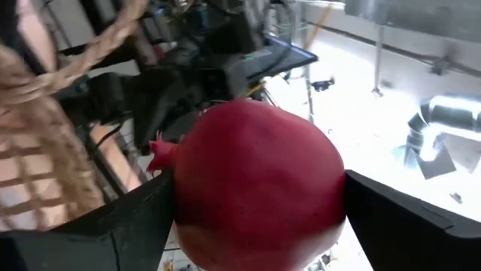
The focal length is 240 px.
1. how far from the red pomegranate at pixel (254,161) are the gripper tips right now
Around 2.6 cm to the red pomegranate at pixel (254,161).
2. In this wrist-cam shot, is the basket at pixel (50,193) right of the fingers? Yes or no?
No
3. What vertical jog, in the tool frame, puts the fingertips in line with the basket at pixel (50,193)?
The gripper's vertical error to the basket at pixel (50,193), expressed in its own frame, is 6.0 cm down.
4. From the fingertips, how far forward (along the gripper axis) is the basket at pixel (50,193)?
The basket at pixel (50,193): 7.9 cm.
